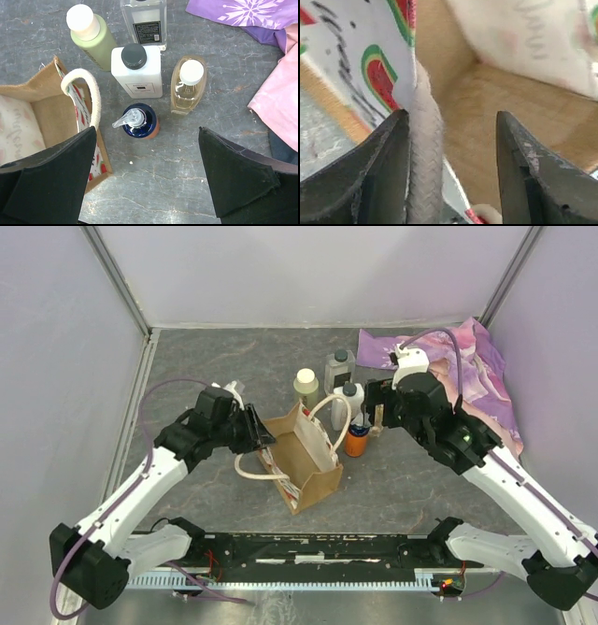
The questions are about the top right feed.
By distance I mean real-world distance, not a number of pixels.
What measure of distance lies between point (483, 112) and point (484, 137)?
24 millimetres

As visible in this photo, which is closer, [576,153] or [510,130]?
[510,130]

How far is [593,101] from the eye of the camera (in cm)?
26.3

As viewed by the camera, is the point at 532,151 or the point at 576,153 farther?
the point at 576,153

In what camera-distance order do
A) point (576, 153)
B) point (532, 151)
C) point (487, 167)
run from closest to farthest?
point (532, 151)
point (576, 153)
point (487, 167)

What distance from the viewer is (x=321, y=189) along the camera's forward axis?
0.082 metres

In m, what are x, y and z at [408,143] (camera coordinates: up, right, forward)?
(-0.010, -0.013, 0.131)

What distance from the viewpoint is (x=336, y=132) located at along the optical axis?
1.024 ft

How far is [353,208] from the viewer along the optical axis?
0.073 meters

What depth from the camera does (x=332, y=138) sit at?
313 millimetres

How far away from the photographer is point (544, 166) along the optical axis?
0.094 metres

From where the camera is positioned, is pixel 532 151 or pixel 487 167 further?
pixel 487 167

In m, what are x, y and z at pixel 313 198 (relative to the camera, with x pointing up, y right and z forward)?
(-0.016, -0.025, 0.077)

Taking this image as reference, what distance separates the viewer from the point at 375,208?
0.275 feet

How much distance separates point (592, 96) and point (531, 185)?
194 millimetres

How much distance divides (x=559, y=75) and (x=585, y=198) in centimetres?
20.1

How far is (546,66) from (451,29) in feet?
0.296

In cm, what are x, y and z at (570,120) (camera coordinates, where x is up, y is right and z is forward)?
(-0.5, 7.7, 25.9)

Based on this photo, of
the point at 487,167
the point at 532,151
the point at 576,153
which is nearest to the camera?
the point at 532,151

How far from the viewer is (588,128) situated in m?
0.252

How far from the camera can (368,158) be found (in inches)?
3.94

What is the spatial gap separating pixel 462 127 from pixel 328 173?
21.0 cm
